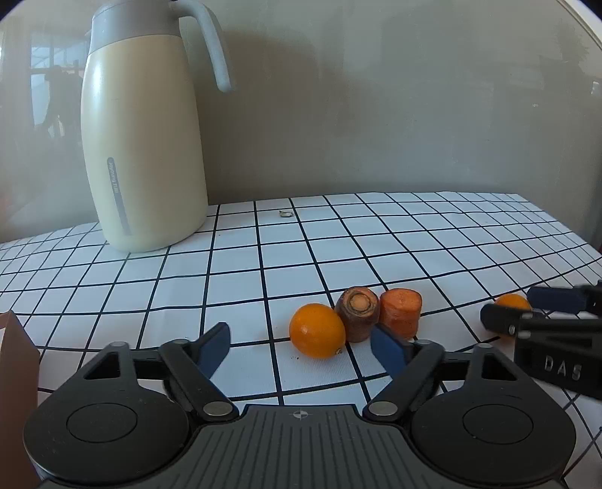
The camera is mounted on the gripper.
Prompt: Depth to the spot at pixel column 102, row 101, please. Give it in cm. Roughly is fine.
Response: 18cm

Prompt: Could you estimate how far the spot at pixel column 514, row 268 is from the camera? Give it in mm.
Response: 243mm

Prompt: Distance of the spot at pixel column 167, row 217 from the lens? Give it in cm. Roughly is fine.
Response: 25cm

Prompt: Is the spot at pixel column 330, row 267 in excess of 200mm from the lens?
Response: Yes

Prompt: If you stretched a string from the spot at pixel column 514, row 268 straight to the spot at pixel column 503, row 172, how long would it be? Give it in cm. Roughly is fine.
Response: 32cm

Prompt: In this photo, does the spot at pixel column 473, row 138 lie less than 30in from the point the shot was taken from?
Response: Yes

